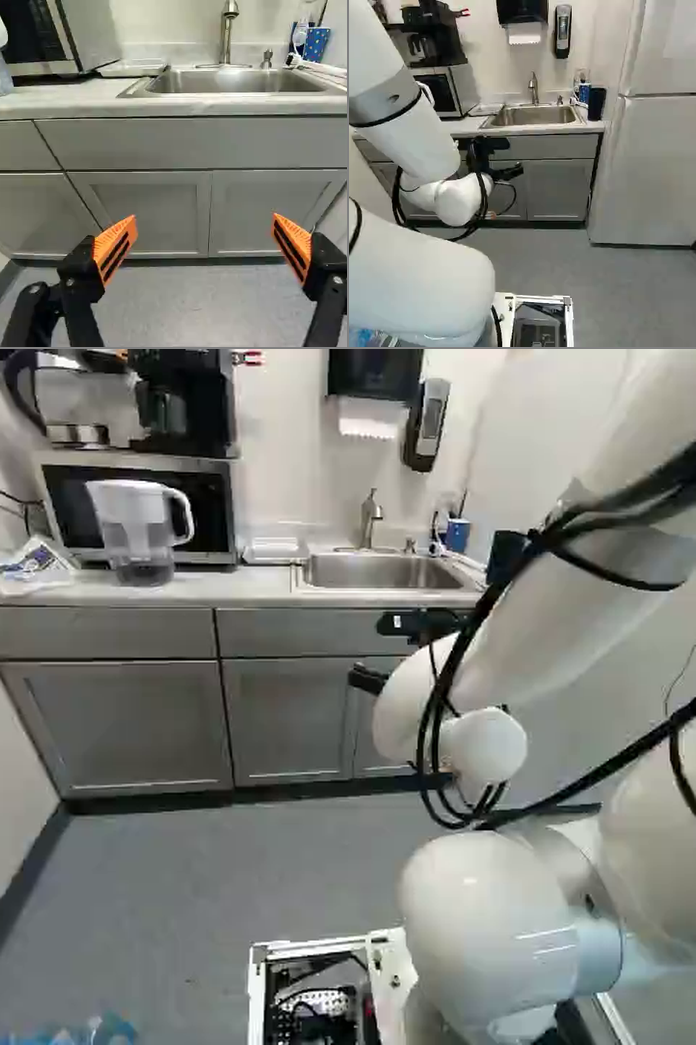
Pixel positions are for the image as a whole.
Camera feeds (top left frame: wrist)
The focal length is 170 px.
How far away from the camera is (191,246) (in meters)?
0.803

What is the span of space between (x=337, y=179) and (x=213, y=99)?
19.02 inches

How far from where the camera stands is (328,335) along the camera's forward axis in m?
0.064

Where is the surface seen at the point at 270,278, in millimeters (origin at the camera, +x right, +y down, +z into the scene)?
(492, 538, 789)

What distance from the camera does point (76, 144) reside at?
51.4 centimetres

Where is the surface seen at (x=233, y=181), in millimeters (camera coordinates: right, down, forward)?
(193, 27, 534)

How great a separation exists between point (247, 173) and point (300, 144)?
16.3 centimetres

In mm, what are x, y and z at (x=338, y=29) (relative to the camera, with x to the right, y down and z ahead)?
(613, -545, 553)

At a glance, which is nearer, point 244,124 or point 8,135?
point 244,124

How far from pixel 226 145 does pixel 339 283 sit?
403 millimetres

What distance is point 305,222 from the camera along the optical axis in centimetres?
62.1

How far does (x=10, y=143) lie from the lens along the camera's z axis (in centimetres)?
54.0

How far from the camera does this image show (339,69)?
522mm

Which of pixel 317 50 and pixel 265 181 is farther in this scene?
pixel 317 50

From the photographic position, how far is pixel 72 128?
1.593 feet

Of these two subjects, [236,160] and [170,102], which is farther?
[236,160]

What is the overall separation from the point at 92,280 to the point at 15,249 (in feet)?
3.707

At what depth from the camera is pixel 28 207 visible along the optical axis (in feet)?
2.332

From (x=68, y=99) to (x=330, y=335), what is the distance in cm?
58.8

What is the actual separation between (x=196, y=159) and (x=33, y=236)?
0.824 meters

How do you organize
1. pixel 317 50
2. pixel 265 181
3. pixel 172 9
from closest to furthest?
pixel 265 181 → pixel 317 50 → pixel 172 9

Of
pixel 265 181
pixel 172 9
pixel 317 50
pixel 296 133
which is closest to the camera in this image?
pixel 296 133

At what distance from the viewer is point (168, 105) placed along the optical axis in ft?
1.376
